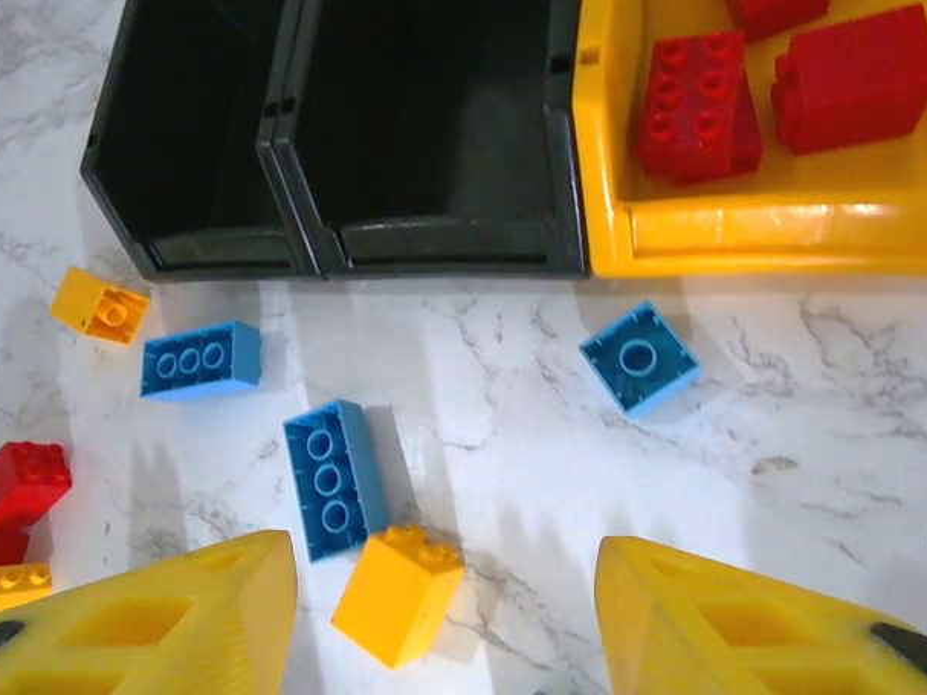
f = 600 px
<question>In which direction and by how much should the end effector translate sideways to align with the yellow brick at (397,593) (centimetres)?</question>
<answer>left 1.8 centimetres</answer>
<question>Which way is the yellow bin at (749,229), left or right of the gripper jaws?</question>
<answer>right</answer>
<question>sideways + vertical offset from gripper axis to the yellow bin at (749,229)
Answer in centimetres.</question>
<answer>right 9.9 centimetres, up 2.1 centimetres</answer>
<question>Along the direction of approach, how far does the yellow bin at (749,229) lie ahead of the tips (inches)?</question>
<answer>4.9 inches</answer>
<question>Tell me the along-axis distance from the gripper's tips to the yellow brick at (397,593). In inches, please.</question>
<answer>3.7 inches</answer>
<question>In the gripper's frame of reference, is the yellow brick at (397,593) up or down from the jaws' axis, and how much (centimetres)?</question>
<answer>down 11.0 centimetres</answer>
